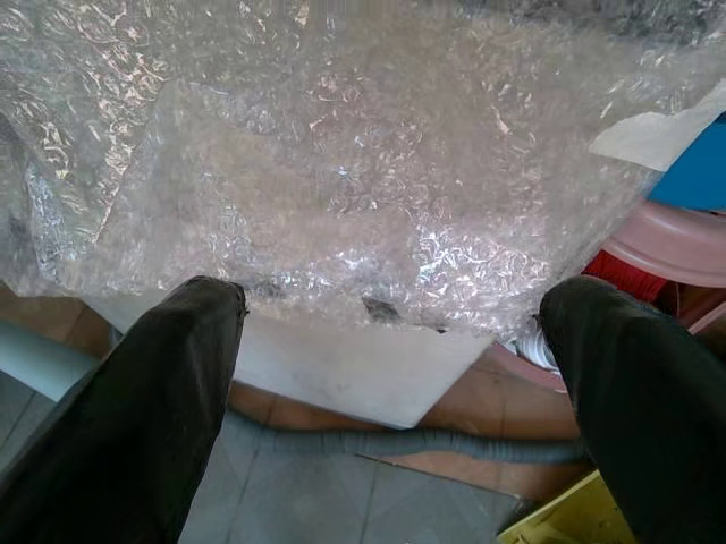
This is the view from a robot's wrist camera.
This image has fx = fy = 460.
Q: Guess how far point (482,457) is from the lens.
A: ~826 mm.
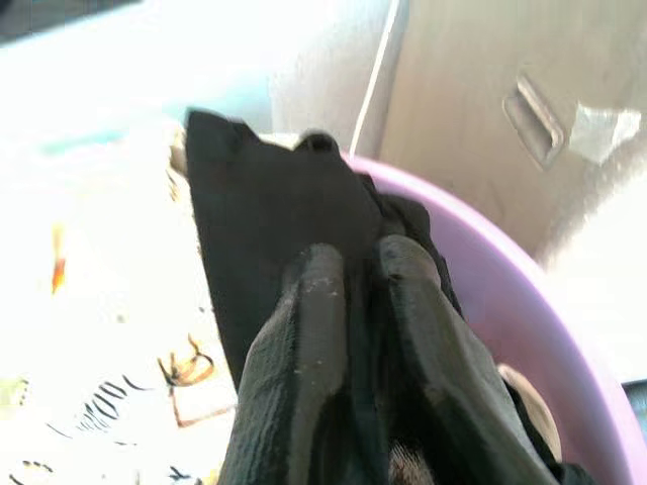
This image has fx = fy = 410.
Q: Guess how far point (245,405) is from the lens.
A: ~61 mm.
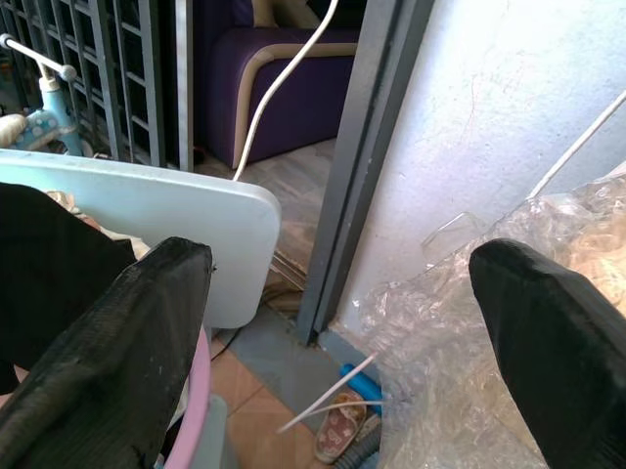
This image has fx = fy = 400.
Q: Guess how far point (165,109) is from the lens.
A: ~1345 mm.
